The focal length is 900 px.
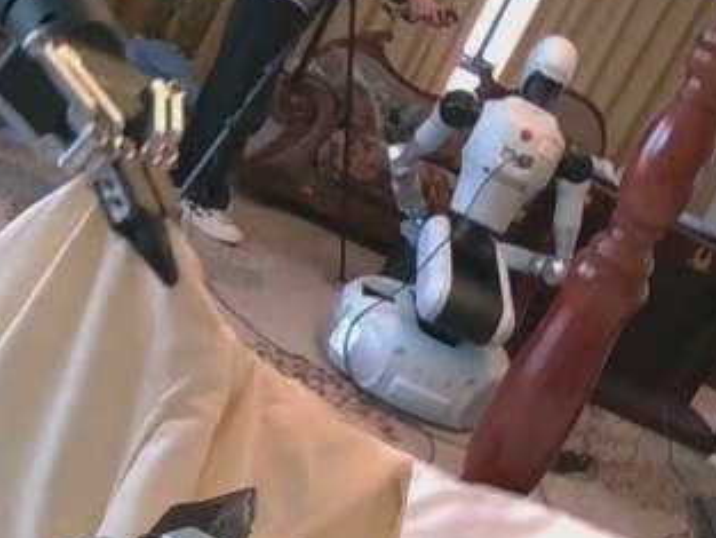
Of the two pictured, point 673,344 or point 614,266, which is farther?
point 673,344

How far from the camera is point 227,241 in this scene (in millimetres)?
3190

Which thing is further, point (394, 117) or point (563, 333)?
point (394, 117)

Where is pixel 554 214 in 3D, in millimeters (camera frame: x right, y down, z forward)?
(649, -180, 2915)

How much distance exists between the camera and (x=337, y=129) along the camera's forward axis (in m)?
3.843

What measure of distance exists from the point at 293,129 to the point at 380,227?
0.561 metres

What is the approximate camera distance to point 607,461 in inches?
118.63

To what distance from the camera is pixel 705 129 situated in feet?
2.935

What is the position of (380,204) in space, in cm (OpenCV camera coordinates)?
(10.6, -27.8, 392.5)

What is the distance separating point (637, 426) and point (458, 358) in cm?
131.6

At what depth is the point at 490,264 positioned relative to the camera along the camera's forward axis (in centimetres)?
262.4

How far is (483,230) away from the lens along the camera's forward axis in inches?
107.26

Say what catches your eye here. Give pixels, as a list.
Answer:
- cloth [97,410]

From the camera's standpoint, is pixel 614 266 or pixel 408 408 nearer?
pixel 614 266

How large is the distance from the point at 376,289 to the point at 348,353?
26.1 cm

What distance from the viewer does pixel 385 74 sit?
4.345 meters

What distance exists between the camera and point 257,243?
3.374m

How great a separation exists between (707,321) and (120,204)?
136.61 inches
